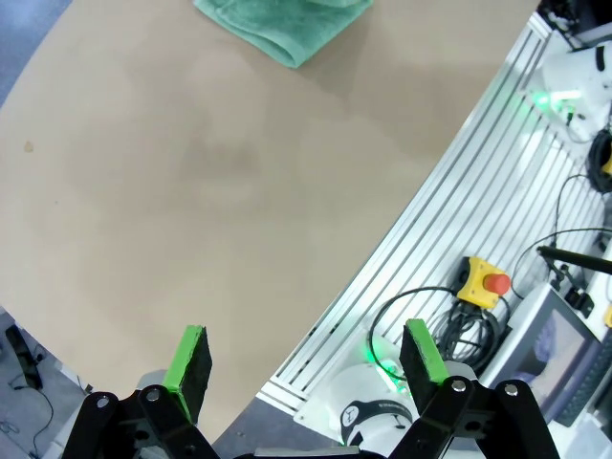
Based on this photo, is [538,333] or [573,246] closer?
[538,333]

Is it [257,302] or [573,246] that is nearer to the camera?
[257,302]

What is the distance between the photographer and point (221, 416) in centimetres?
47.1

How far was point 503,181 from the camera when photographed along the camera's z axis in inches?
24.20

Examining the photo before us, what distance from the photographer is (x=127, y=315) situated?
1.436ft

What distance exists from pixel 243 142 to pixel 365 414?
0.44m

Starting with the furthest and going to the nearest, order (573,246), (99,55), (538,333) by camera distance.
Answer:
(573,246)
(538,333)
(99,55)

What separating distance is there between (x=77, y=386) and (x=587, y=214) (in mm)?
2088

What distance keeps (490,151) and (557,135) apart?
21.4 cm

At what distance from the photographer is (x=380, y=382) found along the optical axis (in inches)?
22.12

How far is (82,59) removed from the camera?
379mm

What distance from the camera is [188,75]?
0.40 m

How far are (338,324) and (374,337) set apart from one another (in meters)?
0.07

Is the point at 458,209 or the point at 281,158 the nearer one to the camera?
the point at 281,158

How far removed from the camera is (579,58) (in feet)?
1.55

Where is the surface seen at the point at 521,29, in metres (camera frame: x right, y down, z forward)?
(0.370, -0.354, 0.435)

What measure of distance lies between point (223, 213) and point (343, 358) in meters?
0.37

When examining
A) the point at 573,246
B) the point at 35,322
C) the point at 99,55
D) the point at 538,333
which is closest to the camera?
the point at 99,55

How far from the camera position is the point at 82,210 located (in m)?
0.41

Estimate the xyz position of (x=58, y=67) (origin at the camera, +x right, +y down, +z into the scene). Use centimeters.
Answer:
(-36.4, -24.9, 37.6)

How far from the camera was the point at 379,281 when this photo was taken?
2.019ft

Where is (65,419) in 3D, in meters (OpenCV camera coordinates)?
(-1.275, 0.974, 1.339)

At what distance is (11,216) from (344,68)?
541 millimetres
